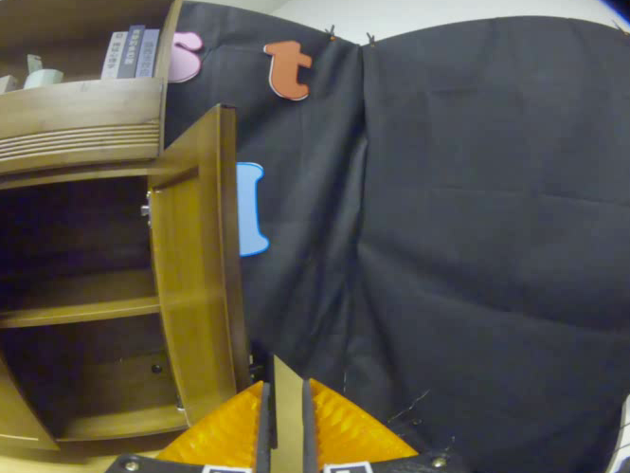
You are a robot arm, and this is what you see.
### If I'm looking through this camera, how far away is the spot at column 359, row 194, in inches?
42.2 in.

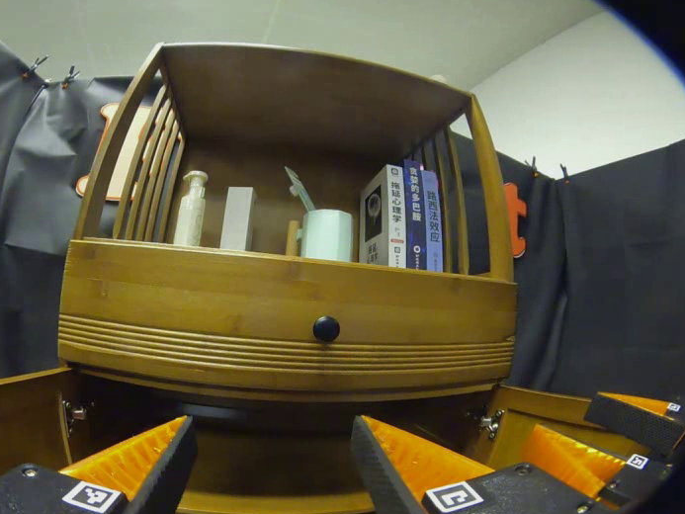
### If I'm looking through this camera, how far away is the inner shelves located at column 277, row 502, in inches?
11.5 in.

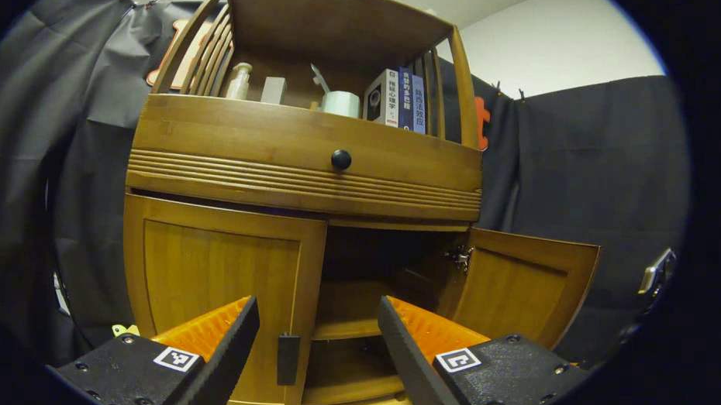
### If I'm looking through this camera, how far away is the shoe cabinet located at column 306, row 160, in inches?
11.3 in.

